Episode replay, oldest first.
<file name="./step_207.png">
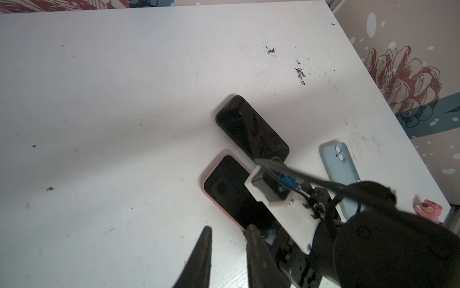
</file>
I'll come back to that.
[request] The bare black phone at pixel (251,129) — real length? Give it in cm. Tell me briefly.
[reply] Estimated 12.8 cm.
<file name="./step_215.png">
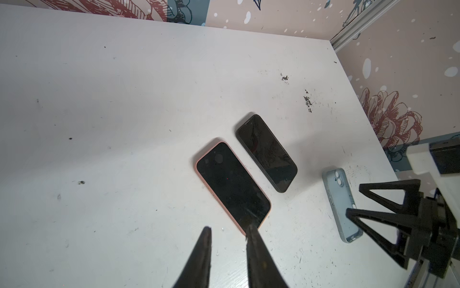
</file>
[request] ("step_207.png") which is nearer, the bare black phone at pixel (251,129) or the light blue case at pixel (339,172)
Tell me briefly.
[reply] The bare black phone.
